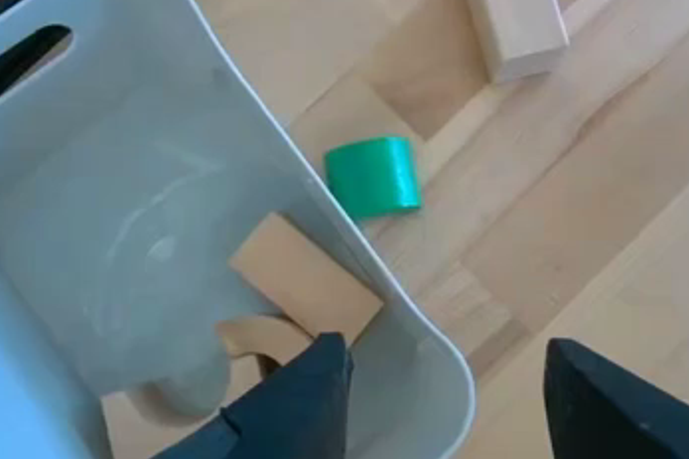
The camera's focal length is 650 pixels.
Q1. if the gripper shifts left, is it moving away from the green block at 370,167?
A: No
B: Yes
A1. A: No

Q2. Toward which side of the frame must the pale wood block at 263,336 be moved to get to the white bin at 24,231? Pick left or right.
A: right
B: left
A2. B: left

